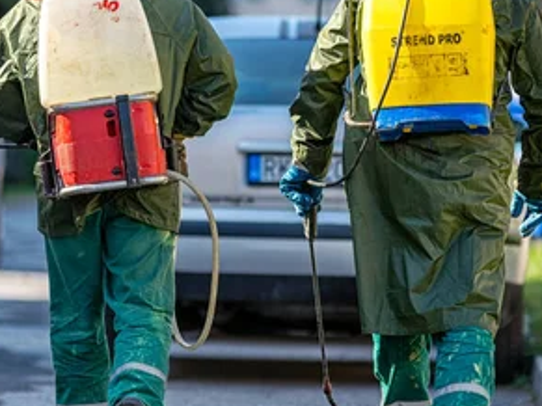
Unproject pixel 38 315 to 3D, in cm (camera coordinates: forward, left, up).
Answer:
(1484, 138, -67)

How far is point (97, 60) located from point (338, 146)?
328cm

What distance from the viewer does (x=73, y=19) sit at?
293 inches

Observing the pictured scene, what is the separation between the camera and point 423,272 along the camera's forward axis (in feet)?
24.6

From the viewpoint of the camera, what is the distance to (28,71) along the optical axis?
7629mm

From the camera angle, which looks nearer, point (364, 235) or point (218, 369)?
point (364, 235)

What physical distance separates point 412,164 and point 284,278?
324 cm

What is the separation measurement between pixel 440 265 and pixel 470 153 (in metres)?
0.35

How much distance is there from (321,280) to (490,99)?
3.28 metres

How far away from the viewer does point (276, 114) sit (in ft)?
35.7

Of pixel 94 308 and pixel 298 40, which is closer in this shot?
pixel 94 308

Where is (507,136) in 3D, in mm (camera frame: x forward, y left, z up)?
(7663, -726, 203)

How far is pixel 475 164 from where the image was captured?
754cm

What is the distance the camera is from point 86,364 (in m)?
7.62

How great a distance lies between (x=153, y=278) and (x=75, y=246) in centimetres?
27

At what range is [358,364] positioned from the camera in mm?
11992

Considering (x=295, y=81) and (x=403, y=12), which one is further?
(x=295, y=81)

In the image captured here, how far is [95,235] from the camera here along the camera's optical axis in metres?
7.65

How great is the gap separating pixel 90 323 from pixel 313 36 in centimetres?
416

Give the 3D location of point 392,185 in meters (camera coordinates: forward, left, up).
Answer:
(7.58, -0.37, 0.05)

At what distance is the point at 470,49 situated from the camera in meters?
7.46
